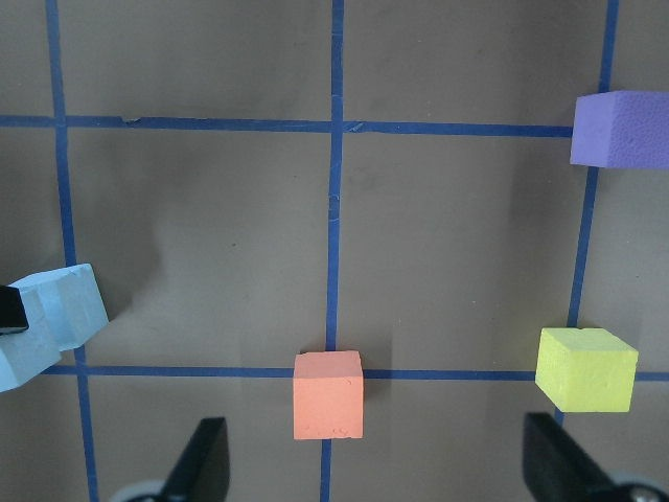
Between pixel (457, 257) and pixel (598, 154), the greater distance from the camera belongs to pixel (457, 257).
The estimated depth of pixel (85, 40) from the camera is 414 millimetres.
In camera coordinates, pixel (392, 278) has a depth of 465 millimetres.
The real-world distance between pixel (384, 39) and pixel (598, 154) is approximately 202 millimetres.
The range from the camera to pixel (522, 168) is 444 millimetres.
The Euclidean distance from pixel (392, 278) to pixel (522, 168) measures 156 millimetres.
